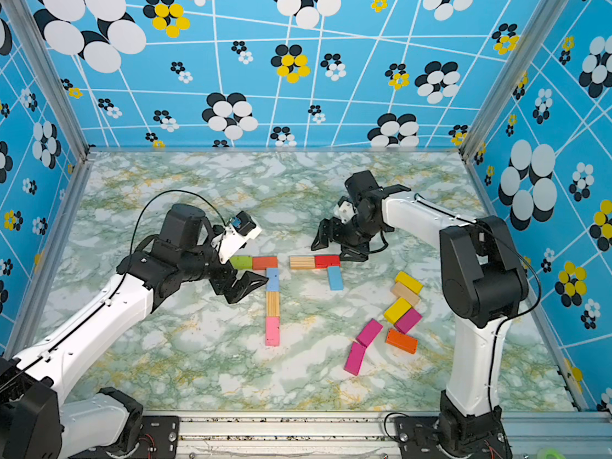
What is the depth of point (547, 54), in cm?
93.8
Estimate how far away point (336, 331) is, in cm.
88.3
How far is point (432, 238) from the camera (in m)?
0.62
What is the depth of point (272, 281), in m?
0.95
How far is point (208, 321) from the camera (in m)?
0.90
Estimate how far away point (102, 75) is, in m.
1.07
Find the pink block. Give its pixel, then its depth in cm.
(272, 324), 88.5 cm
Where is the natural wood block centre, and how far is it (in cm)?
(298, 262), 98.1 cm
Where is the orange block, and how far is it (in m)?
(410, 344), 0.863 m
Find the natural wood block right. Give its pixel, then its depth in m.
(408, 295), 0.919 m
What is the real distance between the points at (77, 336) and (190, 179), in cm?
71.4
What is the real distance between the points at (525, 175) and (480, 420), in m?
0.64
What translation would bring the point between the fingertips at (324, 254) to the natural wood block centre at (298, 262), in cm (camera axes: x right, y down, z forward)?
-6.6, 2.1, -0.2
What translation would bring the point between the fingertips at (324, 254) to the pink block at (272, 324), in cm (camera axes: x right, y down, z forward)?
-13.4, 13.9, -9.8
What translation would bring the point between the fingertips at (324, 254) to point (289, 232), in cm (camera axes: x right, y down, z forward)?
-8.0, -4.7, 6.0
